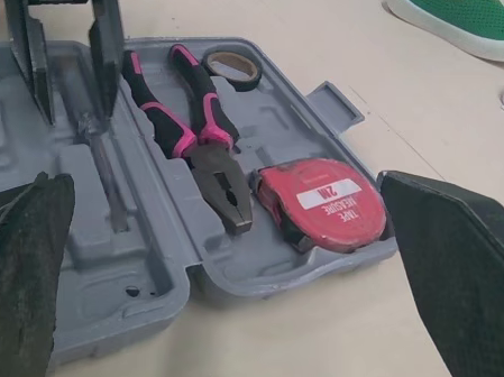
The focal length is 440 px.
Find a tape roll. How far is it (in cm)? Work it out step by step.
Position in the image: (219, 61)
Edge pixels: (203, 59), (260, 79)
Span in the image = √((260 - 203)² + (79 - 59)²) = 60 px
Physical span ≈ 4.3 cm
Depth = focal length × physical span / span in the image = 440 × 4.3 / 60 = 31.5 cm
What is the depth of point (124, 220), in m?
0.200
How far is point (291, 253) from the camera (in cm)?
21.3
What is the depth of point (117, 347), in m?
0.165
